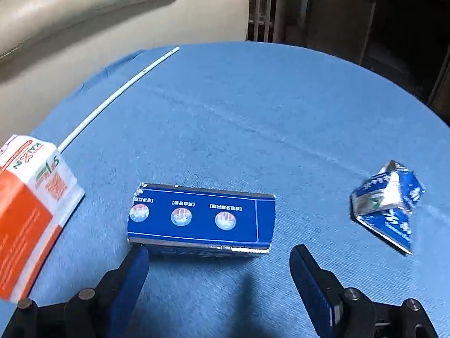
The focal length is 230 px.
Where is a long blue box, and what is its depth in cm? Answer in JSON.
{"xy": [201, 221], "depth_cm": 12.4}
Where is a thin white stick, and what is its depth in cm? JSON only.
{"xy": [112, 98], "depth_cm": 31.7}
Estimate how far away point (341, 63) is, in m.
0.445
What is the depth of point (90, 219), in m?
0.186
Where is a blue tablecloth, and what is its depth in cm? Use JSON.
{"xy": [256, 125], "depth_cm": 26.9}
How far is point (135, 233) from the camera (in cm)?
11.8
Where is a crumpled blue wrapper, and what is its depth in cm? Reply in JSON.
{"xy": [387, 200], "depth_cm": 17.1}
